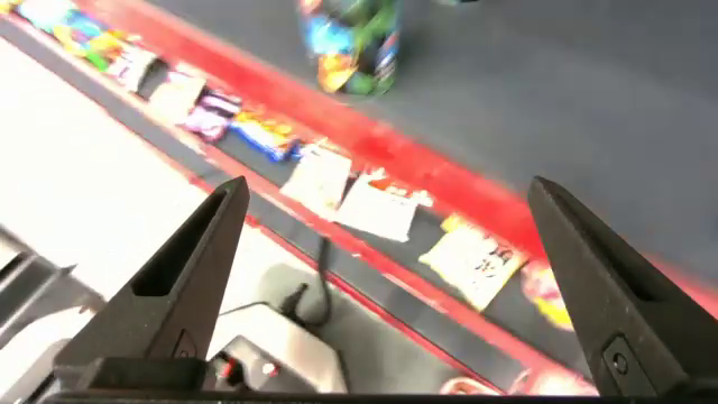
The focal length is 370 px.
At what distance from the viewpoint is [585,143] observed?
25.8 centimetres

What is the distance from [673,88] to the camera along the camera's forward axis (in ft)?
0.886

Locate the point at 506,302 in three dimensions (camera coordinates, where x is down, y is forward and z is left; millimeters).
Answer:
(164, 610, -242)

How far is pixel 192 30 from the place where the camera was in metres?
0.367

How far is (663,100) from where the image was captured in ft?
0.874

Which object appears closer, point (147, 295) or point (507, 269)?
point (147, 295)

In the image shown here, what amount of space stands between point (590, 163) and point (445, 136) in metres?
0.098

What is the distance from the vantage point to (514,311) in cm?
60.4

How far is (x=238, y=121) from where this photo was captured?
0.808m

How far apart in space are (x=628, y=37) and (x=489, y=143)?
152 millimetres

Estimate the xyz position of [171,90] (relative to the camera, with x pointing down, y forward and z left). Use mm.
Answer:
(-275, 898, 460)

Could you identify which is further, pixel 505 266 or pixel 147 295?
pixel 505 266

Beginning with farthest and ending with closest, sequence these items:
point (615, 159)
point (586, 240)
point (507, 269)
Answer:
point (507, 269)
point (615, 159)
point (586, 240)

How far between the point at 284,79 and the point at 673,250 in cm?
30.6

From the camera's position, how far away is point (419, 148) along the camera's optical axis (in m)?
0.279

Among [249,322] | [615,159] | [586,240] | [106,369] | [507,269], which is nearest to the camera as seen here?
[106,369]

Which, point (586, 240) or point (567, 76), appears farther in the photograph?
point (567, 76)

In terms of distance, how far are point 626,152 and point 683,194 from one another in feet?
0.136

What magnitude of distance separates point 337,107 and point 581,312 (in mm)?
246

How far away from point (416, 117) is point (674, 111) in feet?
0.590

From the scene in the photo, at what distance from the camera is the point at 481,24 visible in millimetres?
315

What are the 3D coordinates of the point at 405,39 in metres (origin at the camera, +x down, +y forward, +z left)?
(-0.140, 0.316, -0.039)

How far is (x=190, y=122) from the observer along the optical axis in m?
0.849
